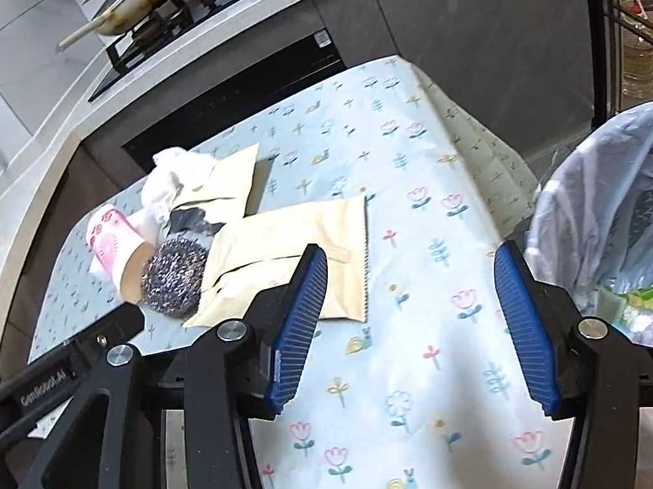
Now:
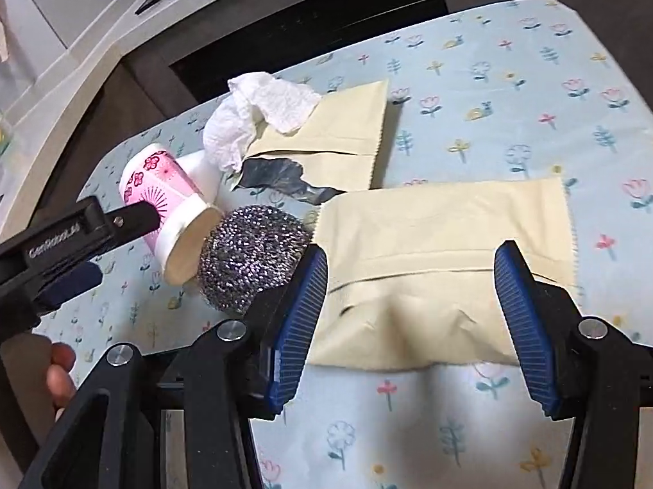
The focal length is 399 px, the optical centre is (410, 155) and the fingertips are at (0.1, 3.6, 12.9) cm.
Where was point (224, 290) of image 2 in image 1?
[154, 293]
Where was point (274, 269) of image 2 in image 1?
[182, 275]
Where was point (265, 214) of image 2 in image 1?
[180, 243]
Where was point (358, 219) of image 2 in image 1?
[231, 238]
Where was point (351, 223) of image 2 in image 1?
[227, 242]
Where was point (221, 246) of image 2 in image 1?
[153, 267]
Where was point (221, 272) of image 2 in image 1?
[153, 283]
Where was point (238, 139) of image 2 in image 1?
[165, 197]
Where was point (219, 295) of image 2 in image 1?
[151, 297]
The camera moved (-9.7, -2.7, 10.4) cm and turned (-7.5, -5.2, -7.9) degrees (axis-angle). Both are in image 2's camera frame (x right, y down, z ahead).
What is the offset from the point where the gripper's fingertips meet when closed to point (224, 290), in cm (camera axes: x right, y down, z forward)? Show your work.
In image 1: (154, 293)
Lens distortion: too large to triangulate
Depth by eye ≈ 20.6 cm
Right of the camera ≈ -10.9 cm
Down from the camera ≈ 7.9 cm
Offset = (right, down, depth) - fingertips = (-10.9, 7.9, 20.6) - (0.1, 3.6, 12.9) = (-11.0, 4.3, 7.7) cm
Between the fingers? no
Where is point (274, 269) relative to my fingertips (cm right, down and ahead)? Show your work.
In image 1: (182, 275)
Lens distortion: too large to triangulate
Depth by eye ≈ 20.5 cm
Right of the camera ≈ -7.5 cm
Down from the camera ≈ 6.3 cm
Offset = (right, down, depth) - fingertips = (-7.5, 6.3, 20.5) - (0.1, 3.6, 12.9) = (-7.6, 2.7, 7.6) cm
Between the fingers? no
